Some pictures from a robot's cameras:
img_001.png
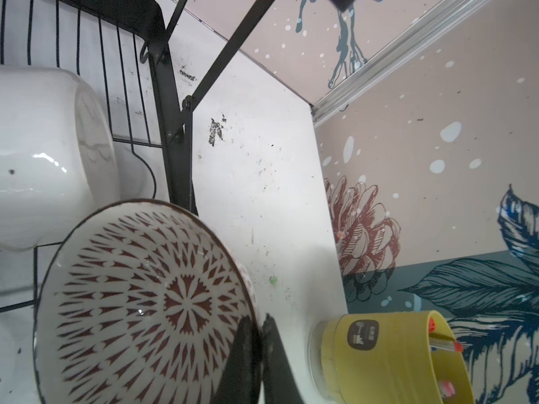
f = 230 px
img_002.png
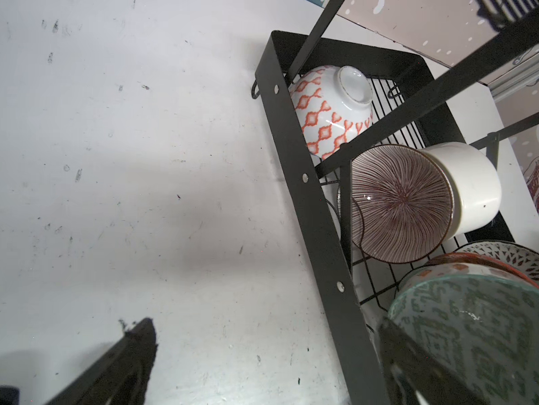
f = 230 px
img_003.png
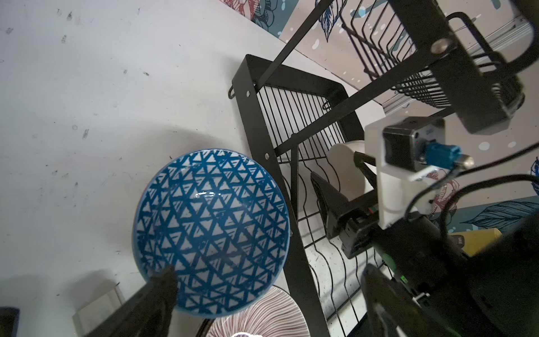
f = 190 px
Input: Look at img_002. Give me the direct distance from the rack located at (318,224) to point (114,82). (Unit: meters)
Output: They're about 0.246m apart.
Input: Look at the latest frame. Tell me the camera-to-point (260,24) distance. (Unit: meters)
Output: About 0.505m from the camera.
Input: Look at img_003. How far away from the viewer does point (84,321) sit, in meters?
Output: Point (84,321) sits about 0.137m away.
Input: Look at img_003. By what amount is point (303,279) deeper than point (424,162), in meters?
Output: Estimated 0.078m.
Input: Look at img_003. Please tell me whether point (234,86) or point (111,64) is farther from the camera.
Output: point (234,86)
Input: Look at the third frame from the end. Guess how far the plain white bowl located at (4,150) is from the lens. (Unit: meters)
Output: I'd say 0.102m.
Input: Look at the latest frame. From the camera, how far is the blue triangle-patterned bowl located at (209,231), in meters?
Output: Close to 0.183m.
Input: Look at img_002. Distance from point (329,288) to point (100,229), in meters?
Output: About 0.205m, straight-line.
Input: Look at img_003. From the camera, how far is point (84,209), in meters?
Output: Roughly 0.180m.
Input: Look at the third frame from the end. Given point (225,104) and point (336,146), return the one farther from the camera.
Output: Point (336,146).
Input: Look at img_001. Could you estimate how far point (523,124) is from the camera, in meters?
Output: Around 0.362m.
